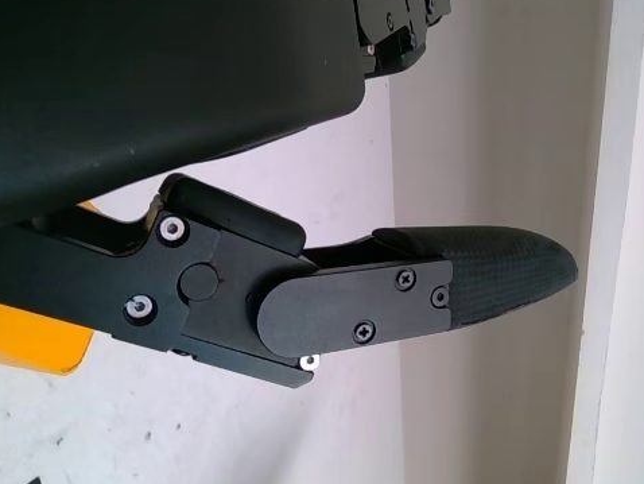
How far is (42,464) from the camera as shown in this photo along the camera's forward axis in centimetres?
20.1

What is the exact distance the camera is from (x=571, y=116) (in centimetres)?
47.0

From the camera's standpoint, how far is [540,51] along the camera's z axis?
0.47 metres

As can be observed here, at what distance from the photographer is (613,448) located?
1.825 feet

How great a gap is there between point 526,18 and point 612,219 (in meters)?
0.19

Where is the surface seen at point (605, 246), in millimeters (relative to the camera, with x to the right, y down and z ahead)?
(257, 3, 478)

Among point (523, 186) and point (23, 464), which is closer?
point (23, 464)

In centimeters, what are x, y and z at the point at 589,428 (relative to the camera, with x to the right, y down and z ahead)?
(27.2, 18.9, 54.4)

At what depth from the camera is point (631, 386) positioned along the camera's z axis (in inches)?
20.81

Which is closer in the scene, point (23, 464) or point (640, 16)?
point (23, 464)

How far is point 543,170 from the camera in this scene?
49.5 cm

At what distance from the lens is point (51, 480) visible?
0.21 m

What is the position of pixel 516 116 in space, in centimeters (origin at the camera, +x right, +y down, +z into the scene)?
(18.1, -11.7, 48.9)

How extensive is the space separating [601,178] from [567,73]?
0.318ft

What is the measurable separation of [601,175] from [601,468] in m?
0.32

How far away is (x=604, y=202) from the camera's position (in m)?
0.47

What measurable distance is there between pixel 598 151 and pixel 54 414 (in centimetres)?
45.0

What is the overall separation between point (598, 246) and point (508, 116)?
5.65 inches

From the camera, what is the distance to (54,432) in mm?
207

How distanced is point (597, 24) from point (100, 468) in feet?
1.58
